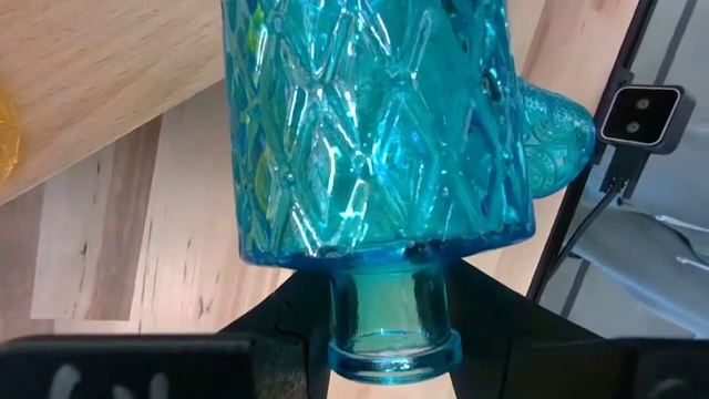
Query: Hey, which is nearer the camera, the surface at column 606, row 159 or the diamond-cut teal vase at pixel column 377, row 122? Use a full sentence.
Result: Out of the surface at column 606, row 159 and the diamond-cut teal vase at pixel column 377, row 122, closest to the camera is the diamond-cut teal vase at pixel column 377, row 122.
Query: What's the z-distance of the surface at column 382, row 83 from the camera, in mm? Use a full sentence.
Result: The surface at column 382, row 83 has a depth from the camera of 66 mm.
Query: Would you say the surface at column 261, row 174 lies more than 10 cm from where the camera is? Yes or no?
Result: no
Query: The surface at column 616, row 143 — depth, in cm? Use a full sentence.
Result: The surface at column 616, row 143 lies at roughly 28.6 cm from the camera.
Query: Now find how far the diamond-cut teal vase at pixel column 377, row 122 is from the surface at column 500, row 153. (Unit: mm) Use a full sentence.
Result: The segment joining the surface at column 500, row 153 and the diamond-cut teal vase at pixel column 377, row 122 has a length of 27 mm.
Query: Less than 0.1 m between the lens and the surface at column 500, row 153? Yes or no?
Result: yes
